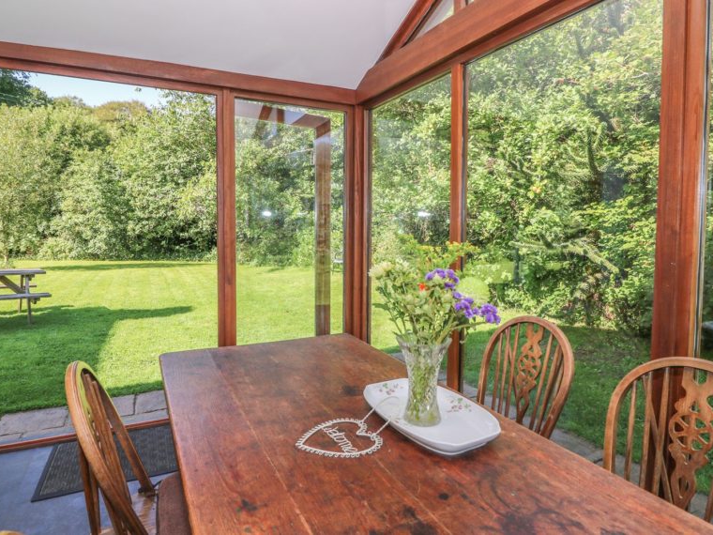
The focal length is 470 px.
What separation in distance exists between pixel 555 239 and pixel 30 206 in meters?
3.06

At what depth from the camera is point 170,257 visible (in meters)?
3.43

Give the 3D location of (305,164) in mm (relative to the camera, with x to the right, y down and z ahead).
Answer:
(-362, -729, 3376)

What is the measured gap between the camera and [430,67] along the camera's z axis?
104 inches

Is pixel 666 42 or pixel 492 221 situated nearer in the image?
pixel 666 42

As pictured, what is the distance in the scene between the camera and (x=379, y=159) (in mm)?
3330

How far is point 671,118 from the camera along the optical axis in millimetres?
1508

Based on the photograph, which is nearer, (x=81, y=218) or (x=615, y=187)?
(x=615, y=187)

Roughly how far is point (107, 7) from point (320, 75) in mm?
1289

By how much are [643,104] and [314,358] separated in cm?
155

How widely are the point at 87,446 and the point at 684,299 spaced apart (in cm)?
168

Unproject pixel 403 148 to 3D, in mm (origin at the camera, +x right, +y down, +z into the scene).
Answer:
(305, -763, 3051)

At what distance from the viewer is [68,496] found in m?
2.24

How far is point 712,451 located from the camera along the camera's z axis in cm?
148

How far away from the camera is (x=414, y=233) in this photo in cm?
296

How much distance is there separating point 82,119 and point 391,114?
2021 mm

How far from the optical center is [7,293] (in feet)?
9.83

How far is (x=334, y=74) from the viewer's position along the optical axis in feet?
10.7

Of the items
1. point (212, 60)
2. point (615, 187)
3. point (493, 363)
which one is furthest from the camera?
point (212, 60)

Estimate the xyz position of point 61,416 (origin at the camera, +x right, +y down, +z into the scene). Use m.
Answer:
(-1.93, 0.97, 3.14)

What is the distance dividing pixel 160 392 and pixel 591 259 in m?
3.06

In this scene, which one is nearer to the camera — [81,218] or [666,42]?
[666,42]

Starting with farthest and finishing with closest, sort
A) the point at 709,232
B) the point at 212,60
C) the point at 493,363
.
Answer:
the point at 212,60 → the point at 493,363 → the point at 709,232
